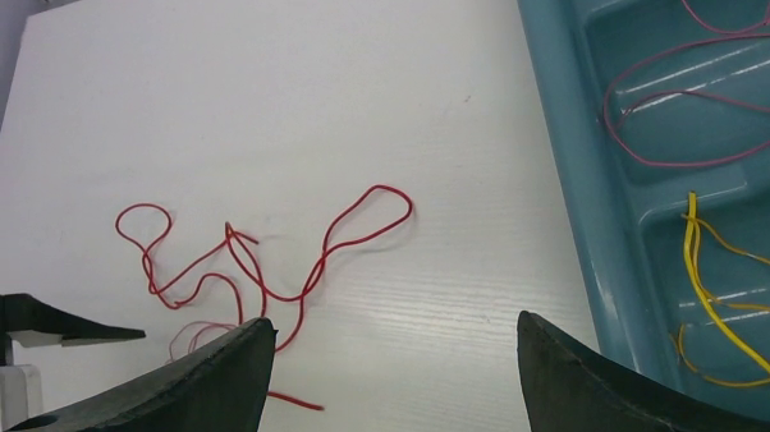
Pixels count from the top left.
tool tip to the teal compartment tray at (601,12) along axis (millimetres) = 199
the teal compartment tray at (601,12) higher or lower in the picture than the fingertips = higher
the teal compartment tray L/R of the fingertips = right
